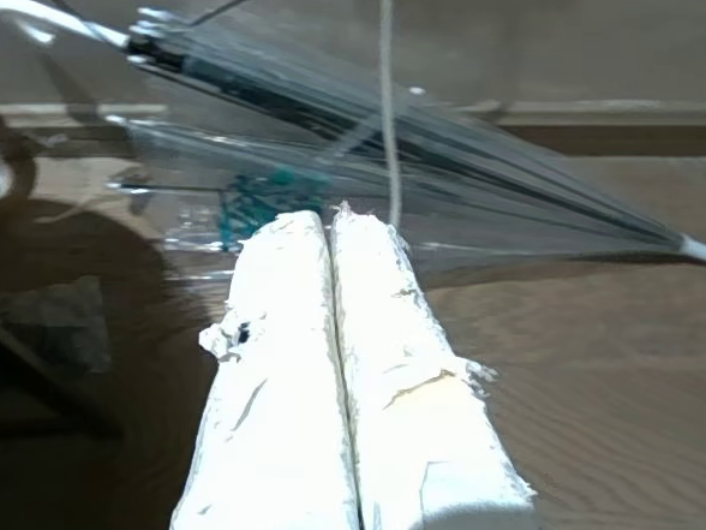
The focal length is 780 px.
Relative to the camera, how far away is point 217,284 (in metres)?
0.772

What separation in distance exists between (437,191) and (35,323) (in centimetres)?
41.7

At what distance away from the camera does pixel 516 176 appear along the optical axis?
73.0 centimetres

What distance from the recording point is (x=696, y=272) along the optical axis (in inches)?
31.51

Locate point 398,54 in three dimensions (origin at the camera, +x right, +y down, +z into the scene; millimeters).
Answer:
(38, -192, 725)

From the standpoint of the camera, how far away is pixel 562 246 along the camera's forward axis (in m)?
0.778

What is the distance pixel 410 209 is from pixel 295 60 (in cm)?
17.6

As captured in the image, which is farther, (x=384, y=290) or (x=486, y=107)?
(x=486, y=107)

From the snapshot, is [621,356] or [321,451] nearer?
[321,451]

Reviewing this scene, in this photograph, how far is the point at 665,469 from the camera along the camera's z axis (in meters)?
0.723

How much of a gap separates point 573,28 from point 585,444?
0.370 meters

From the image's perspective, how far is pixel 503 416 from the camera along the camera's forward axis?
2.449 ft

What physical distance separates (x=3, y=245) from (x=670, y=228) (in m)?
0.668

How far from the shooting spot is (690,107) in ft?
2.637

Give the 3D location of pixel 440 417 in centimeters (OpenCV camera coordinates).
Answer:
(0.8, 1.6, 8.0)

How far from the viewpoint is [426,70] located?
2.460 feet

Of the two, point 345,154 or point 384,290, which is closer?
point 384,290
